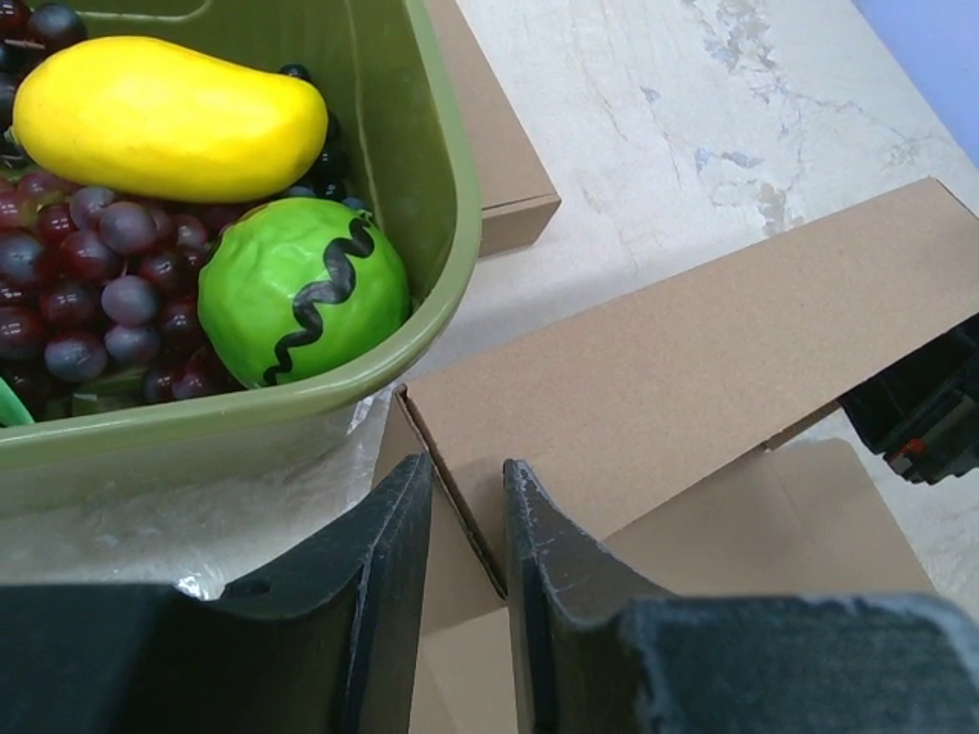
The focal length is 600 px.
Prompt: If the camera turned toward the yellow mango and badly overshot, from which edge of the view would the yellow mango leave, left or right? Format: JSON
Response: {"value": "right"}

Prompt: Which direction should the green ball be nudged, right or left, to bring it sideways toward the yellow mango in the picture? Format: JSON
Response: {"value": "left"}

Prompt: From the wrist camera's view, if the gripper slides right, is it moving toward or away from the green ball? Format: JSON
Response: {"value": "away from"}

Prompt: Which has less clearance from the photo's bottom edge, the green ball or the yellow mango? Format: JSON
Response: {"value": "the green ball"}

